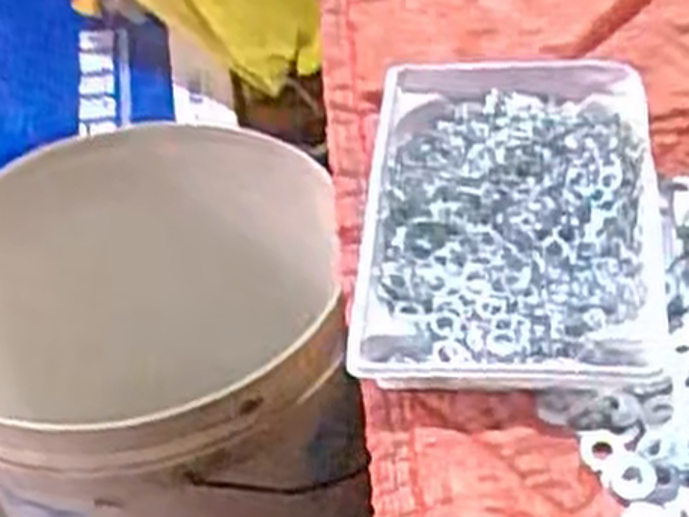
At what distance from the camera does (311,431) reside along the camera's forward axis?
2.521 feet

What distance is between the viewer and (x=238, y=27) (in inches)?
38.32

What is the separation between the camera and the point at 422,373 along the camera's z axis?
22.16 inches

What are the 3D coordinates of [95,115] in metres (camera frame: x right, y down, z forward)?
(-0.199, -0.114, 1.020)

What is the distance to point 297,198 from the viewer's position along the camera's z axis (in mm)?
825

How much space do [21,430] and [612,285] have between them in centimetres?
34.5

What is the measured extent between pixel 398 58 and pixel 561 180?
0.13m

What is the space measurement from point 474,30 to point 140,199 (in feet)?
0.90

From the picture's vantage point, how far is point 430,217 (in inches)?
24.98

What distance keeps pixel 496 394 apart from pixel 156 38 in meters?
0.56

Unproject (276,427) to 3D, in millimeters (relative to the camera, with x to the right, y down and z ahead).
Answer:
(-41, 104, 745)

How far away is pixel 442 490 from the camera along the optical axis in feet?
1.75

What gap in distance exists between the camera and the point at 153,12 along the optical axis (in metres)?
1.01

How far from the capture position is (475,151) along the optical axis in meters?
0.66

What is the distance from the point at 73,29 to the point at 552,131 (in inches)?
21.01

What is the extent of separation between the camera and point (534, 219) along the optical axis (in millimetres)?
632

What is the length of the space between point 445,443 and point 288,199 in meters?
0.32

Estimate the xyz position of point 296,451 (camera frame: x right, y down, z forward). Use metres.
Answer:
(-0.030, 0.122, 0.766)
